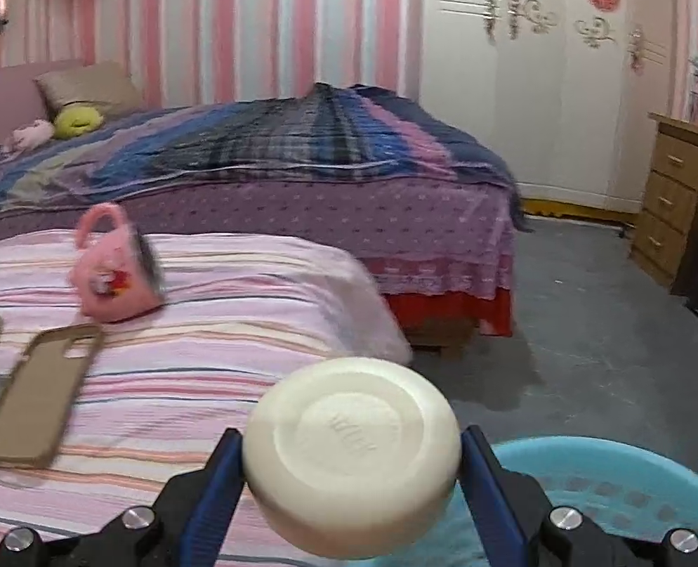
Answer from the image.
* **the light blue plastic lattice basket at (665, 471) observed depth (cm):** 19
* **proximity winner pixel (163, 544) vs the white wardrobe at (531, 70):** pixel (163, 544)
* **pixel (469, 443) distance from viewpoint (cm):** 10
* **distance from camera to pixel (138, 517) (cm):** 7
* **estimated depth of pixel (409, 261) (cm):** 93
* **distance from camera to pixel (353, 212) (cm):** 89
